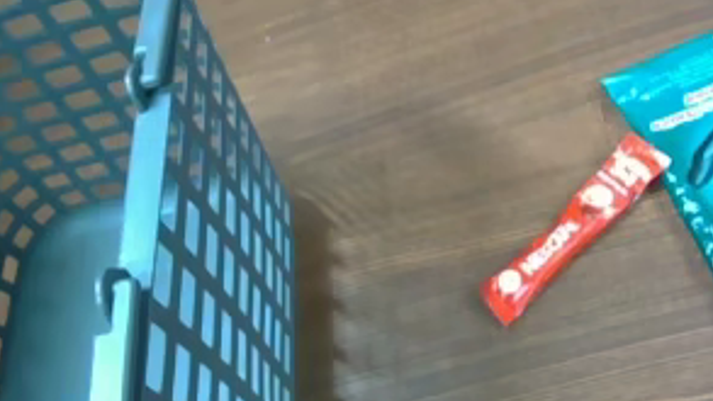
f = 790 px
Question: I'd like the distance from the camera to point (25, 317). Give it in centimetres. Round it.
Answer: Approximately 62 cm.

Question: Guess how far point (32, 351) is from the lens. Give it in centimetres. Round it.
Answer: Point (32, 351) sits about 60 cm away.

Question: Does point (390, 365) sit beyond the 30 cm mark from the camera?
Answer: Yes.

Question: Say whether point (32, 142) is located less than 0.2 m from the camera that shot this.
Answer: No.

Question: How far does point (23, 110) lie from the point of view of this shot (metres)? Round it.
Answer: About 0.56 m from the camera.

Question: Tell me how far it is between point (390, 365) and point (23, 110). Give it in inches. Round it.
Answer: approx 12 in

